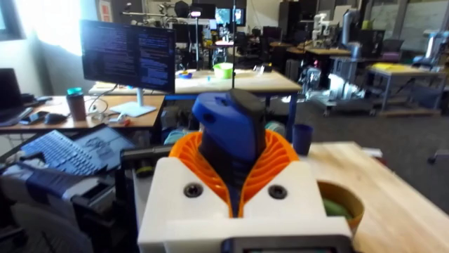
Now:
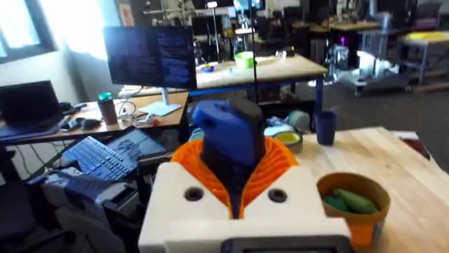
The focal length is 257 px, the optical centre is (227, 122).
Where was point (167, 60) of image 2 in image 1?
[146, 61]
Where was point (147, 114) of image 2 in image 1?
[119, 113]
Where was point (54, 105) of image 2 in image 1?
[15, 95]
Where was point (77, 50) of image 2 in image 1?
[47, 41]
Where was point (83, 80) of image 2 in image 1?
[50, 73]
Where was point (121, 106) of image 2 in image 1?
[92, 103]
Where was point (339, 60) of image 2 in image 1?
[312, 80]
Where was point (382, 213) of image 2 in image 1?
[355, 219]
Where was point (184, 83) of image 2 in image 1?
[162, 86]
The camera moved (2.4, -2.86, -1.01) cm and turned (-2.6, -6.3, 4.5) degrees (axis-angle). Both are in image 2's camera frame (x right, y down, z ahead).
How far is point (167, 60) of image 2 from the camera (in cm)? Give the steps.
Same point in image 1: (146, 61)
Lens distortion: small
With the camera's turn undone = (146, 61) rotated by (2.6, 6.3, -4.5) degrees = (171, 56)
Parallax in x = 171 - 167 = 4 px, too small to triangulate
Depth ~ 154.9 cm
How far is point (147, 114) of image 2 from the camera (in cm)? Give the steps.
Same point in image 1: (119, 113)
Lens distortion: small
With the camera's turn undone = (119, 113) rotated by (2.6, 6.3, -4.5) degrees = (150, 109)
Parallax in y = 109 - 114 = -5 px, too small to triangulate
Depth ~ 168.1 cm
